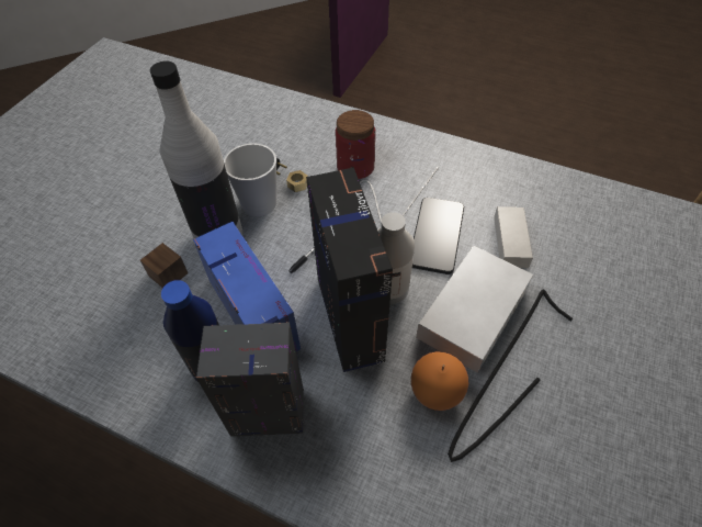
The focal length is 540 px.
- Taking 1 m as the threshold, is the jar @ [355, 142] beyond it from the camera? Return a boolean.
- false
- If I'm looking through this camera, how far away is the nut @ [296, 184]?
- Estimated at 0.897 m.
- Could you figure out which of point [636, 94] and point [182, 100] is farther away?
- Point [636, 94] is farther.
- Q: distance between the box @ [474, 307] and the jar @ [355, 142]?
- Looks like 0.326 m.
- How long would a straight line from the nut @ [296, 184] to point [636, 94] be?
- About 2.098 m.
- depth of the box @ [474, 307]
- Somewhere near 0.724 m.
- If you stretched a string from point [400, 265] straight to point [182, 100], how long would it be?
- About 0.335 m apart.
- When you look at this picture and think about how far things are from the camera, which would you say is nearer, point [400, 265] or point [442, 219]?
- Point [400, 265], by the look of it.
